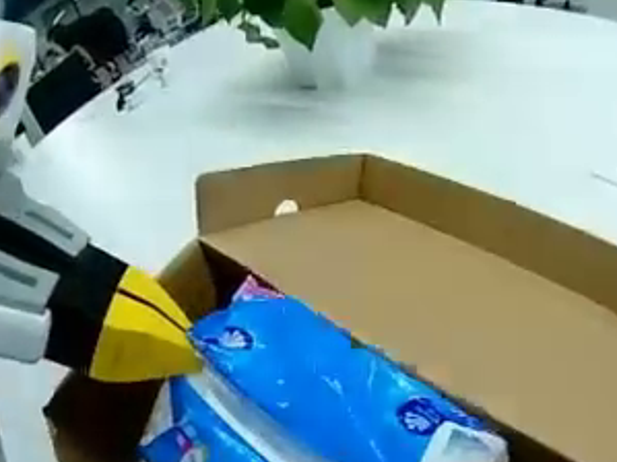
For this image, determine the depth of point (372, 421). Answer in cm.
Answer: 12.1 cm
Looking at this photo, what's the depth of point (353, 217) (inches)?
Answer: 12.7 in
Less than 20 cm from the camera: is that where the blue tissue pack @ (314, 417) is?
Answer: yes
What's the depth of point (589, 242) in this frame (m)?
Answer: 0.228 m
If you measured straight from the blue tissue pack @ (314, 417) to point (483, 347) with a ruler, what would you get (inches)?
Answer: 3.6 in
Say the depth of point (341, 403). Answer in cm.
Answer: 12.8 cm
